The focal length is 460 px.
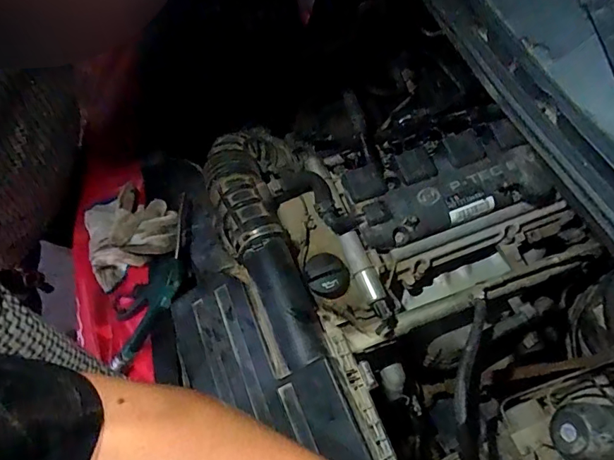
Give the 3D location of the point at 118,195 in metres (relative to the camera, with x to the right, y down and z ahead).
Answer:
(-0.291, -0.054, 0.710)

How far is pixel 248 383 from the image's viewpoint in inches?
20.64

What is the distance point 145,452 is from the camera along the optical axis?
0.282 m

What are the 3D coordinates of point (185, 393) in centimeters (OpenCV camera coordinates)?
(-8.6, 11.6, 32.5)

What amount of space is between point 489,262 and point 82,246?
2.137 ft

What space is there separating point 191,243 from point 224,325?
17.4 cm

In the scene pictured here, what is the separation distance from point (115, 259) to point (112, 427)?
41.7cm

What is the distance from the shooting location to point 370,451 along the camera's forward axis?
1.552ft

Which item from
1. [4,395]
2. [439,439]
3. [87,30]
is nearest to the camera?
[4,395]

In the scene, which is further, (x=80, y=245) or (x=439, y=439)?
(x=439, y=439)

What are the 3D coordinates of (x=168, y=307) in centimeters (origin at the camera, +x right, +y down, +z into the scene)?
(-18.3, 10.3, 60.5)

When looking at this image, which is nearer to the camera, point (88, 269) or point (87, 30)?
point (87, 30)

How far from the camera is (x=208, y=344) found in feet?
1.882

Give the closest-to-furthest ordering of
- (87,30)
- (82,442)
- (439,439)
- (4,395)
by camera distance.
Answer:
(4,395), (82,442), (87,30), (439,439)

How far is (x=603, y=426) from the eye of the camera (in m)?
0.516

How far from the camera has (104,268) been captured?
66.3 centimetres

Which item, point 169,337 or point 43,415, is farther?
point 169,337

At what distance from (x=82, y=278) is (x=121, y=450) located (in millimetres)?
487

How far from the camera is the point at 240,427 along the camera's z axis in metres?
0.332

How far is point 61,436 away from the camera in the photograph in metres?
0.247

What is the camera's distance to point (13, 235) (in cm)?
70.2

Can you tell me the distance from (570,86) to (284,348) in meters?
0.424

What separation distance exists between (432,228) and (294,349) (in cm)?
27.0
